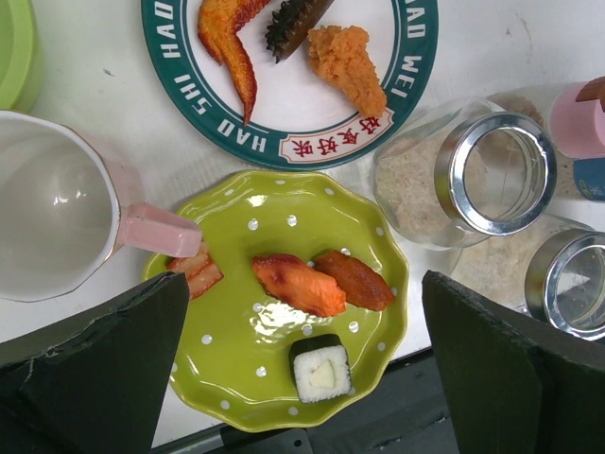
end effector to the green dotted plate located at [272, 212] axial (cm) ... 12.1
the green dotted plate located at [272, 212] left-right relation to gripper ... left
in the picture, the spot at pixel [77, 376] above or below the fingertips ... below
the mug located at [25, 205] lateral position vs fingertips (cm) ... 16.5 to the left
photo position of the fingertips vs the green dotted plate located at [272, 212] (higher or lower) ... lower
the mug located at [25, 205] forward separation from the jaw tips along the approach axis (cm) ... 8.3
